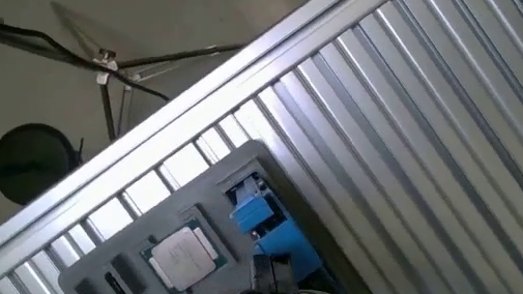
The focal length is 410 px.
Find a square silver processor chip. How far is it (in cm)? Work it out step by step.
Pixel: (184, 258)
Edges: (158, 276), (208, 241)
Apparent size = √((208 − 158)² + (276 − 241)²) = 61 px
True size ≈ 4.9 cm
Depth = focal length × true size / apparent size = 410 × 4.9 / 61 = 32.9 cm
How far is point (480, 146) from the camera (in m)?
0.340
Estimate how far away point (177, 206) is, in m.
0.331
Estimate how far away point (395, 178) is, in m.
0.342
